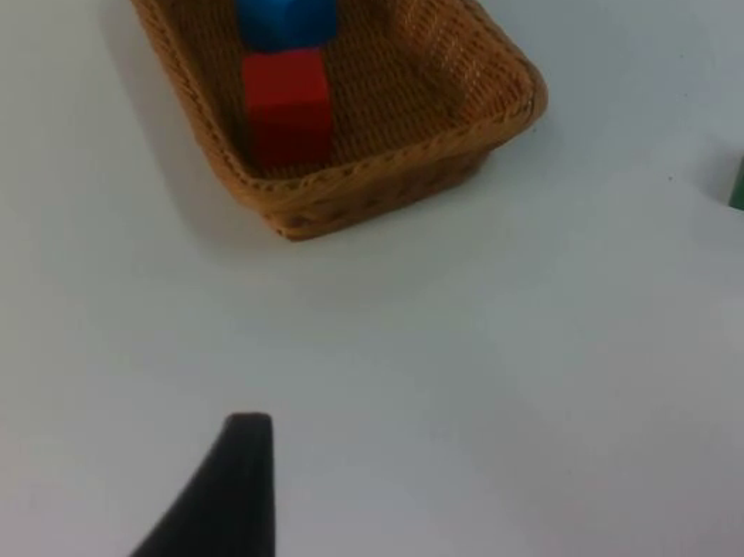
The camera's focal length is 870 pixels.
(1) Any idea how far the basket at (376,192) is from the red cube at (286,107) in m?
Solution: 0.073 metres.
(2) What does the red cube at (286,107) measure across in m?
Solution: 0.050 metres.
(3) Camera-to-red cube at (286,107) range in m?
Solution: 0.505 metres.
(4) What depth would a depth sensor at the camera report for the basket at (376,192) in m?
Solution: 0.492 metres.
